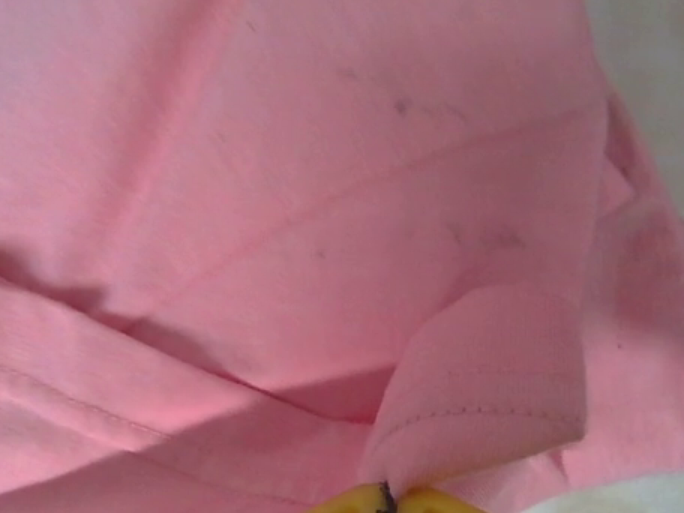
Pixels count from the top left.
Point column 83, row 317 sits 5.6 in from the camera.
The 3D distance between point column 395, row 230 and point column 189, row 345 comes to 2.2 in.
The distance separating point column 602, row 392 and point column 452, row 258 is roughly 1.9 in.
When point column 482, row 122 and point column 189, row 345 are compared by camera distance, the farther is point column 189, row 345.
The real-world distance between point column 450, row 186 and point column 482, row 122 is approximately 0.6 in.
